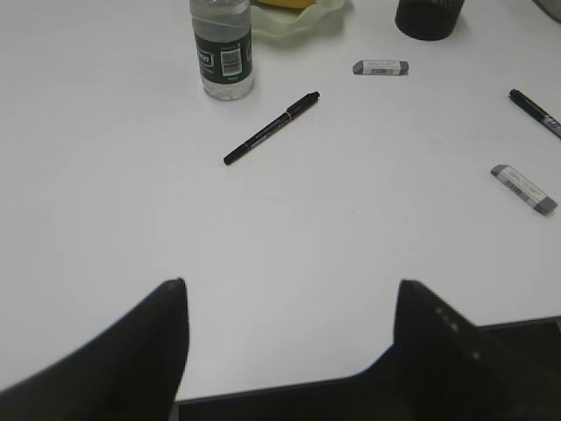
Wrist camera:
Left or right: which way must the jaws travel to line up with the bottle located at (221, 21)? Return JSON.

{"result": "left"}

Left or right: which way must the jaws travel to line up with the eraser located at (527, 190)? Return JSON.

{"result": "right"}

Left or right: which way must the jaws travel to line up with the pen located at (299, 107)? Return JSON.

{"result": "right"}

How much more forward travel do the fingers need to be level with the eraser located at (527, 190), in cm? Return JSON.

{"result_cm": 29.7}

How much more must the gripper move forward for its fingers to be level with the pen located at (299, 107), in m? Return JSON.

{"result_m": 0.382}

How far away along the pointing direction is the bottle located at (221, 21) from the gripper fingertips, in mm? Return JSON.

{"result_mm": 350}

